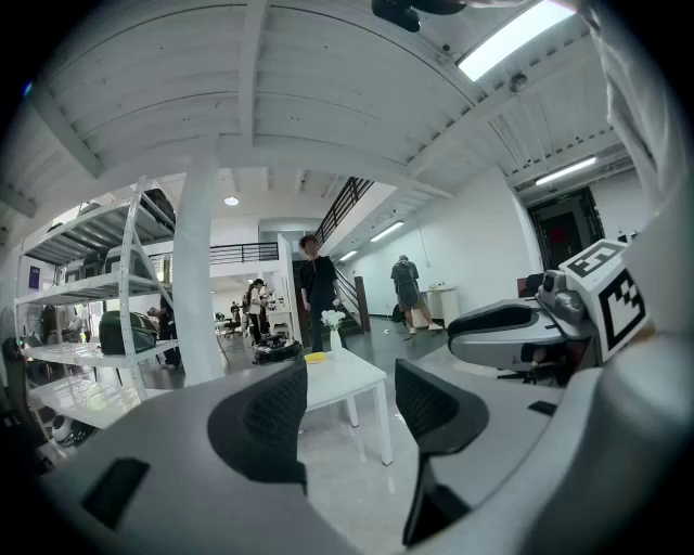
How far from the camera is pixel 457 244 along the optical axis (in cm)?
276.9

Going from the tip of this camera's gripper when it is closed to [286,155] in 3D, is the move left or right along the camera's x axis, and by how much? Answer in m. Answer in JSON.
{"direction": "left", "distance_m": 0.645}

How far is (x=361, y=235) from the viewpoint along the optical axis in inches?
187.38

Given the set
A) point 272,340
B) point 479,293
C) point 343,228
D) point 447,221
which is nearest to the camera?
point 272,340

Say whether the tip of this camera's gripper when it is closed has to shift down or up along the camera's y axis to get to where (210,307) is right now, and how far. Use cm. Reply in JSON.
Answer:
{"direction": "down", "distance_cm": 16.8}

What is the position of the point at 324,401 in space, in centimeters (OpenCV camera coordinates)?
(-11.7, 57.1, 66.1)

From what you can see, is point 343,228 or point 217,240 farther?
point 217,240

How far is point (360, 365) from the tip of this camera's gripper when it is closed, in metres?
0.976

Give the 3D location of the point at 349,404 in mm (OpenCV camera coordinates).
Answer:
(0, 1128, 1270)

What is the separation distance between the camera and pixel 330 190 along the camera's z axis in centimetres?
706.7

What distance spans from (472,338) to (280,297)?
4.448 meters

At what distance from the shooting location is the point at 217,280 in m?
5.747

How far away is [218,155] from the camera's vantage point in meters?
1.109

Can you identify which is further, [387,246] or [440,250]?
[387,246]

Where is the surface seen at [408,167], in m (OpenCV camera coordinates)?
(0.840, -1.621, 2.013)

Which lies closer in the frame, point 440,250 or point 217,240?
point 440,250

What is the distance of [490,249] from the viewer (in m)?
2.213

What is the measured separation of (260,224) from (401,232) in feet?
20.902

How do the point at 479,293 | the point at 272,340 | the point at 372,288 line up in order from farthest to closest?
the point at 372,288 → the point at 479,293 → the point at 272,340

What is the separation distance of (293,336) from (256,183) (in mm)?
6703

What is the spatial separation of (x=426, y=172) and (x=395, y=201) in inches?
27.67

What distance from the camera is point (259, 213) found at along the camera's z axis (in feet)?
21.694

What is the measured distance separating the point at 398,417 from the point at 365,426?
12.21 inches

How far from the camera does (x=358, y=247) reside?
585.9 cm

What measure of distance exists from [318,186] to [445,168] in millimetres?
6305

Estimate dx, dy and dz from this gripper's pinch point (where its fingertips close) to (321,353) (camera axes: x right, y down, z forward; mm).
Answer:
(-217, 498, 1040)

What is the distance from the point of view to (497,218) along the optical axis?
6.674 feet
